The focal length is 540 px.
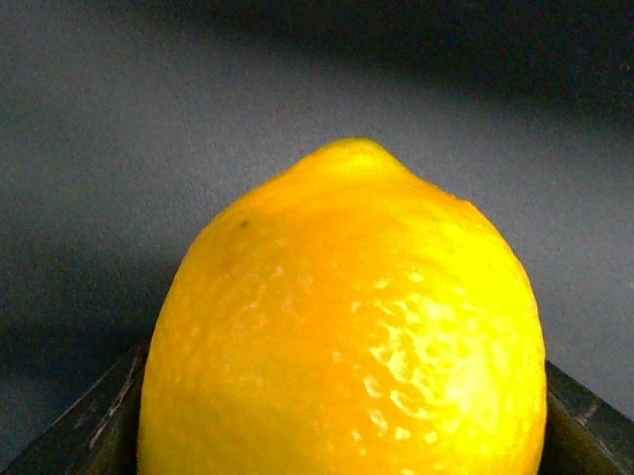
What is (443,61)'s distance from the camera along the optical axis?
0.126m

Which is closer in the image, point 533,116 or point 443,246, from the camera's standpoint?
point 443,246

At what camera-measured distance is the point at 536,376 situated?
73 mm

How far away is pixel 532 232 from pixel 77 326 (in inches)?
4.20

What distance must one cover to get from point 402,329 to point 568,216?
8.3cm

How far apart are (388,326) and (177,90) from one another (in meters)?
0.082

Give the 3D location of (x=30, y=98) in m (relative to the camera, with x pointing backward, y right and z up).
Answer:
(-0.117, -0.065, 0.032)

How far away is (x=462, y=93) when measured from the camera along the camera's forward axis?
126mm

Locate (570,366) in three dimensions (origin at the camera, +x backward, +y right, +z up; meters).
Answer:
(-0.127, 0.058, -0.030)

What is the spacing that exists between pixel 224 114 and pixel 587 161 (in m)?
0.085

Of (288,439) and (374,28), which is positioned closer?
(288,439)

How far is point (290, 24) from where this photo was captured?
0.122 metres

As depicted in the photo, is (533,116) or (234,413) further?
(533,116)

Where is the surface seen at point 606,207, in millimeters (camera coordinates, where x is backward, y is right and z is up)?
(-129, 68, 7)

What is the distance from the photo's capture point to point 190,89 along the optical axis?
0.120 m

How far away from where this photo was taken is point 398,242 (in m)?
0.066

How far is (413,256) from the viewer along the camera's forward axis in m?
0.066

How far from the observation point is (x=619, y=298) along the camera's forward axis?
129 millimetres

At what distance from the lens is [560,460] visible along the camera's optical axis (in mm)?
81

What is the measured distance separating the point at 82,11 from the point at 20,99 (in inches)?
0.97
